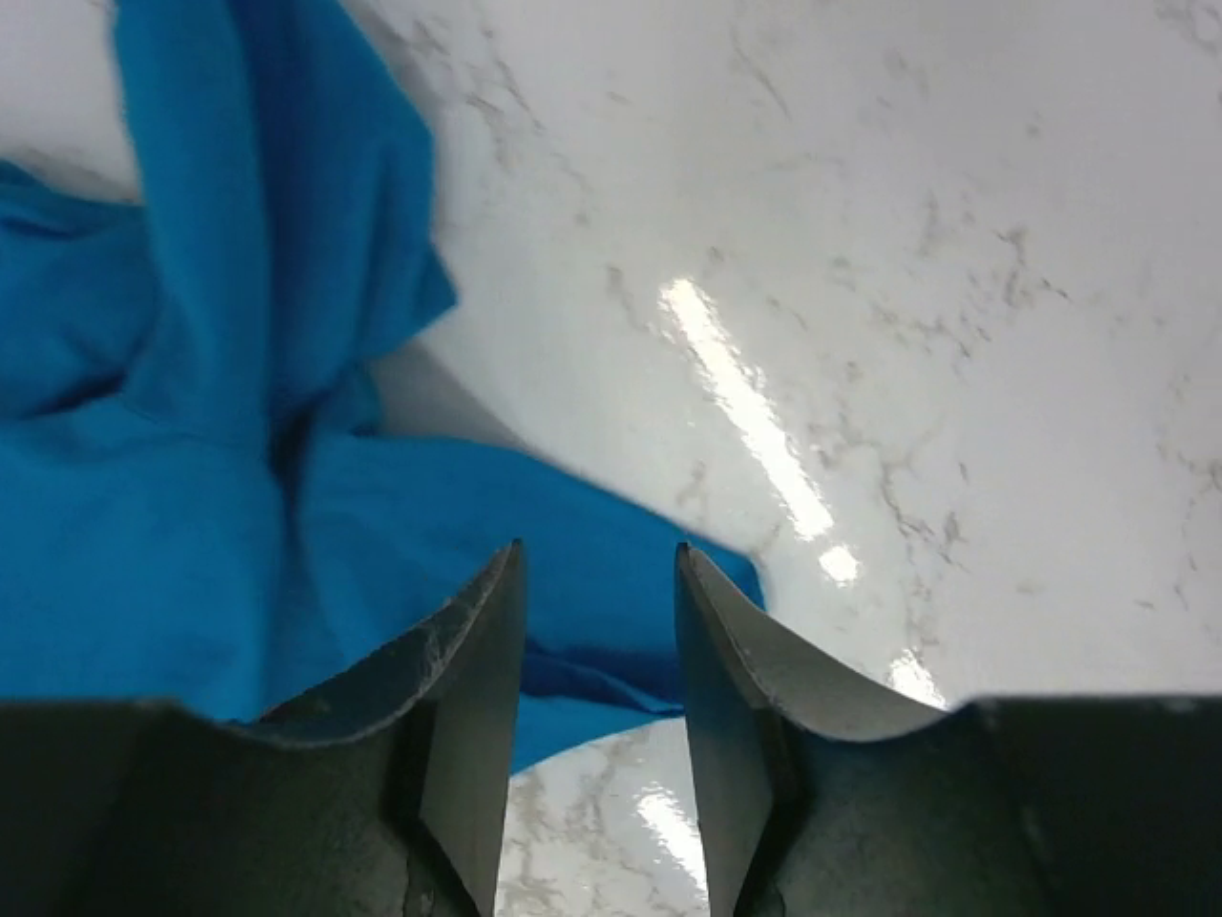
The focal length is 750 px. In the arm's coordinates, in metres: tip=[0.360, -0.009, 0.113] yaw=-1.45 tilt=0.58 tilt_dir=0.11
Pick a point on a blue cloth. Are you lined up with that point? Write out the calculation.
Blue cloth: at (291, 266)
Where the gripper would land: (598, 436)
Offset right in the picture: about -0.084 m
Offset up in the picture: about 0.057 m
Picture right, in the arm's axes = (cos(yaw), sin(yaw)) = (cos(-1.45), sin(-1.45)) = (0.121, -0.993)
Picture up, in the arm's axes = (-sin(yaw), cos(yaw)) = (0.993, 0.121)
Move = offset right * picture right + offset up * picture up = -0.084 * (0.121, -0.993) + 0.057 * (0.993, 0.121) = (0.046, 0.090) m
Target = tip + move = (0.360, -0.009) + (0.046, 0.090) = (0.406, 0.081) m
Length of the move = sqrt(0.046^2 + 0.090^2) = 0.101 m
Lined up (within 0.02 m)? 0.101 >= 0.02, so no
